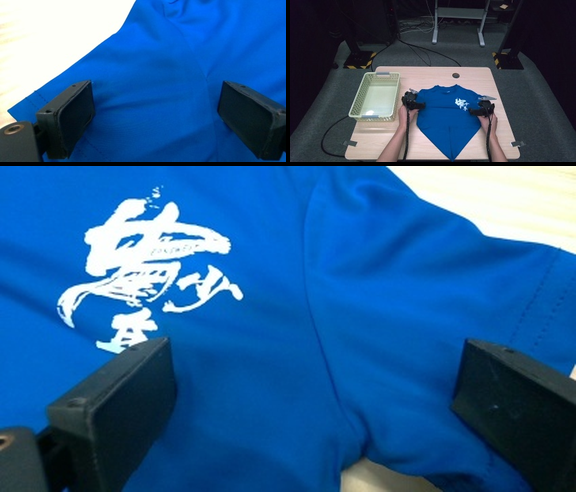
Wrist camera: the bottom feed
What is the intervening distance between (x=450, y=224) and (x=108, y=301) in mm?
127

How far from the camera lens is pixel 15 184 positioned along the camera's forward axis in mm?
130

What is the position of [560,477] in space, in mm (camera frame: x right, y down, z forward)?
(56, 31, 61)

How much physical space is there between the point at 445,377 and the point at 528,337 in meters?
0.03

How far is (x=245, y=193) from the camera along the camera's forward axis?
12.6 cm

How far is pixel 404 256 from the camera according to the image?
108 millimetres

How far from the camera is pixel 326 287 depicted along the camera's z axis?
99 millimetres

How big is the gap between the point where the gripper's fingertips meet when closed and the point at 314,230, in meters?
0.04

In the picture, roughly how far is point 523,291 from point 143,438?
12.4 centimetres

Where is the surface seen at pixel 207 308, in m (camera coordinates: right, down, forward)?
(-0.026, -0.007, 0.097)

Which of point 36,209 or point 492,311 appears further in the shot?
point 36,209

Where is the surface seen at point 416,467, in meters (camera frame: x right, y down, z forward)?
(0.033, 0.036, 0.076)

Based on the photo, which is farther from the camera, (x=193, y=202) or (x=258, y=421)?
(x=193, y=202)

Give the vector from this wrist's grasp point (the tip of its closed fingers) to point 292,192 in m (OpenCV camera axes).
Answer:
(-0.007, -0.065, 0.015)

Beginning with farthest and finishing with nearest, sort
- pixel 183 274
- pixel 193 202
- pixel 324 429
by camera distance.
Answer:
1. pixel 193 202
2. pixel 183 274
3. pixel 324 429

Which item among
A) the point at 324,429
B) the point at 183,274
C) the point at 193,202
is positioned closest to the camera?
the point at 324,429

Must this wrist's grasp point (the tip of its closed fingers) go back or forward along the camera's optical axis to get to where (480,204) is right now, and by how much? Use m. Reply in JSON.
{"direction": "forward", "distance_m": 0.027}

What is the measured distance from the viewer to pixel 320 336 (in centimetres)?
9.3

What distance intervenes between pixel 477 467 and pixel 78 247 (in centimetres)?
14.7

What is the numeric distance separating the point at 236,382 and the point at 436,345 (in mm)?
62

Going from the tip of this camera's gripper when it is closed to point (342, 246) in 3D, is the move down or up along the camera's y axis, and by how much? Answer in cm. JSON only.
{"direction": "up", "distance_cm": 3.7}

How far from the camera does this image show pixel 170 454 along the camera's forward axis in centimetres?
8.0

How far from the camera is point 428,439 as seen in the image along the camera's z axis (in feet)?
0.26

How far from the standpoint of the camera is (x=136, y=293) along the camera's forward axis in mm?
99

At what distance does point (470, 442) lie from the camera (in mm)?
79

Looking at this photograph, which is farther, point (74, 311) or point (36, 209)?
point (36, 209)
